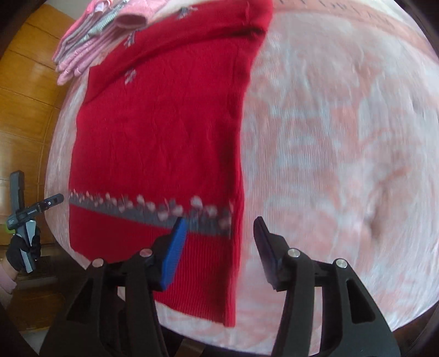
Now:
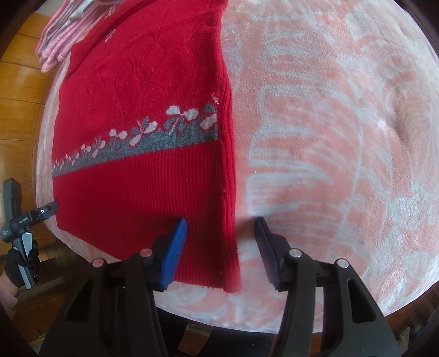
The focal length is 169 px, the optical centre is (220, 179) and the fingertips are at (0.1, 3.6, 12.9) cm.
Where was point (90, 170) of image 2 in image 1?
[115, 220]
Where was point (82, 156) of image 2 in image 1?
[106, 205]
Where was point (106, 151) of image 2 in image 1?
[134, 213]
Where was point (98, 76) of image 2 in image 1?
[121, 129]
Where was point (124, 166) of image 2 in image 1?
[151, 233]
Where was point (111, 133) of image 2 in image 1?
[139, 198]
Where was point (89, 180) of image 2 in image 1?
[114, 227]
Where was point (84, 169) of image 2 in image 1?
[108, 215]
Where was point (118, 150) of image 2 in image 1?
[147, 217]
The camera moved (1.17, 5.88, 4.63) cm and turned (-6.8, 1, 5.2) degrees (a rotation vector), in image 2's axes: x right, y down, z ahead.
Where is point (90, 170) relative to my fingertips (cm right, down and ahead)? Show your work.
In image 1: (115, 220)
Lens distortion: too large to triangulate
Depth by eye: about 16.0 cm
Right of the camera: about -15.8 cm
Down from the camera: about -1.1 cm
Offset = (right, down, depth) - fingertips = (-15.8, -1.1, 16.0) - (0.1, 3.6, 12.9) = (-15.9, -4.7, 3.1) cm
Is that point where the fingertips would close? no
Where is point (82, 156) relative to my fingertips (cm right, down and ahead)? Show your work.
In image 1: (106, 205)
Lens distortion: too large to triangulate
Depth by eye: about 16.8 cm
Right of the camera: about -18.6 cm
Down from the camera: about -3.1 cm
Offset = (right, down, depth) - fingertips = (-18.6, -3.1, 16.8) - (0.1, 3.6, 12.9) = (-18.7, -6.7, 3.9) cm
Is that point where the fingertips would close? no
